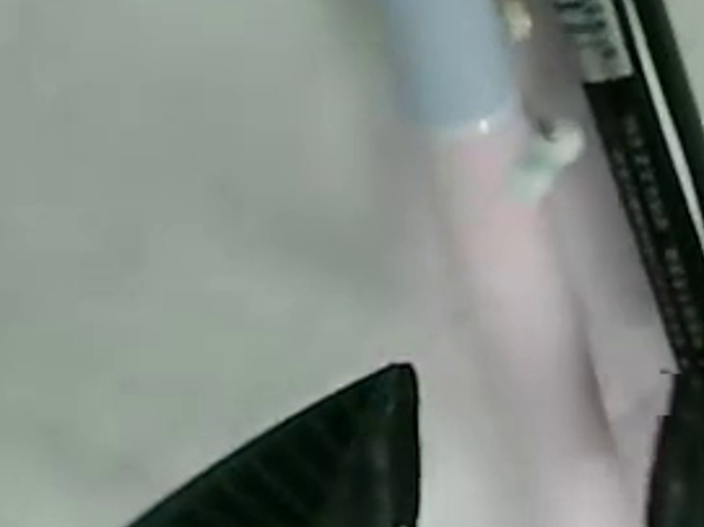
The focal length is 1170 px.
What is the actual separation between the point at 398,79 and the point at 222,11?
22 millimetres

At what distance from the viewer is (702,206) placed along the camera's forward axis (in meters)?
0.134

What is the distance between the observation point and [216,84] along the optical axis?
0.141 m

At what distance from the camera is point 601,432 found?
0.495 ft

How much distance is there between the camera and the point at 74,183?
0.487 ft

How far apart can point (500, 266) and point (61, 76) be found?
0.057m

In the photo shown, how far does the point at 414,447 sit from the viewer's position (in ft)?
0.435

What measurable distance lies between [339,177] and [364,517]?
4.3cm

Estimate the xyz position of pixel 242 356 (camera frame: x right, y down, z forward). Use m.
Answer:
(-0.014, 0.012, 0.156)

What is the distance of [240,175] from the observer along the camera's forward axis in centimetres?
14.6

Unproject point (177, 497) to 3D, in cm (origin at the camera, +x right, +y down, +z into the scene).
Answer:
(-1.6, 2.1, 11.1)

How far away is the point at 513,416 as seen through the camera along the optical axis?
0.499 feet

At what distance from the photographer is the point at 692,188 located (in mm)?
133

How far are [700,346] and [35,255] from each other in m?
0.084

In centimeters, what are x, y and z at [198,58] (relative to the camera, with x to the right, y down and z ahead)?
(-1.8, -2.4, 14.0)

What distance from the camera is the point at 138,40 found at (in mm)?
140

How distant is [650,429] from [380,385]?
1.83 inches
